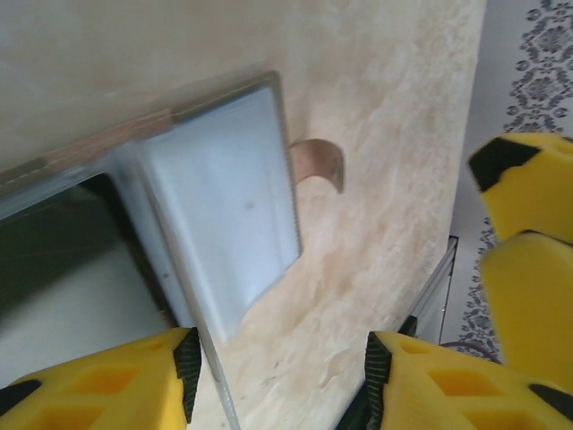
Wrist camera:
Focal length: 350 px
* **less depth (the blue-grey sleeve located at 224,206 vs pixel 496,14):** The blue-grey sleeve located at 224,206.
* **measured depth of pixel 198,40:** 5 inches.
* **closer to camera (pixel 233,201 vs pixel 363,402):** Pixel 233,201.
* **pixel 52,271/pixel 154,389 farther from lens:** Pixel 52,271.
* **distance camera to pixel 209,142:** 5 inches.
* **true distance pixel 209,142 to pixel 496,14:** 20 inches.
